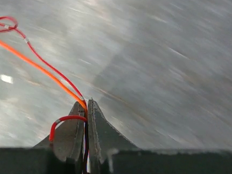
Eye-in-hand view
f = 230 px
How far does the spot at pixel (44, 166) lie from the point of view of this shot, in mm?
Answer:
34 millimeters
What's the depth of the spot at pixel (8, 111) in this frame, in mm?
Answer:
191 millimeters
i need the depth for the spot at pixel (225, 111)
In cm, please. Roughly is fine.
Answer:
15 centimeters
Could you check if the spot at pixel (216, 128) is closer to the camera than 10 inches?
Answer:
yes
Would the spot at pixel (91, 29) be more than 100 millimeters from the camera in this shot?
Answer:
yes
